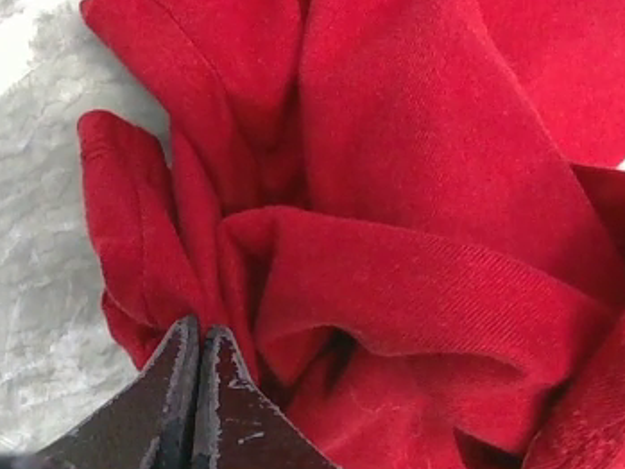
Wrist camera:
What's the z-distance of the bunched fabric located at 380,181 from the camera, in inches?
7.4 inches

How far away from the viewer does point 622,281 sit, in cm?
18.9 centimeters

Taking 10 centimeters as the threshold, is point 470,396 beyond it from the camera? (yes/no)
Yes

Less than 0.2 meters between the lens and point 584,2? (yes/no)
No

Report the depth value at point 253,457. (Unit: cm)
7.8 centimeters

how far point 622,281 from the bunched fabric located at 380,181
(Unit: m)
0.067 meters

